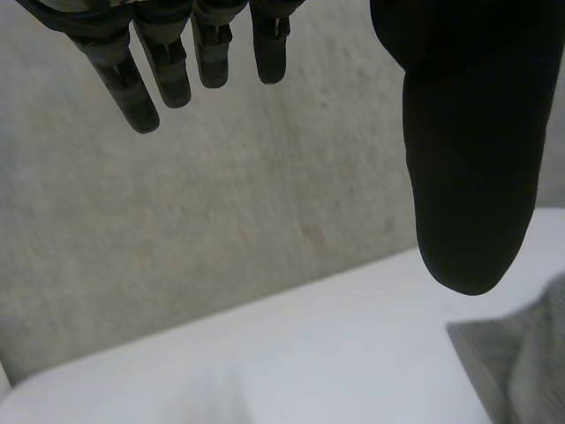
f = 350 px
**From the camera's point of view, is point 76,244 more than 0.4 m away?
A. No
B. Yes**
B

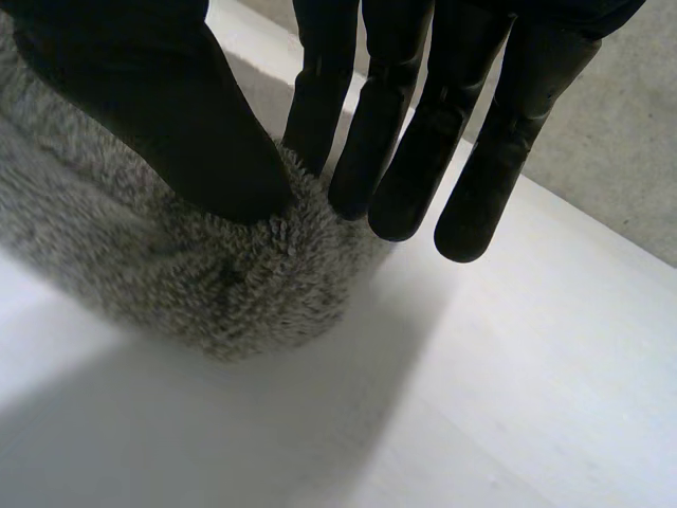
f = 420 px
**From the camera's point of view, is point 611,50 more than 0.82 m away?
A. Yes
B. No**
B

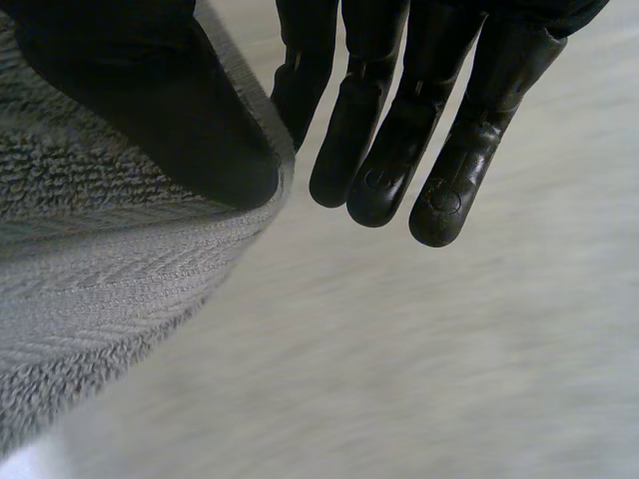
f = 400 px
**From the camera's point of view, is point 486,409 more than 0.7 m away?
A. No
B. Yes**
A

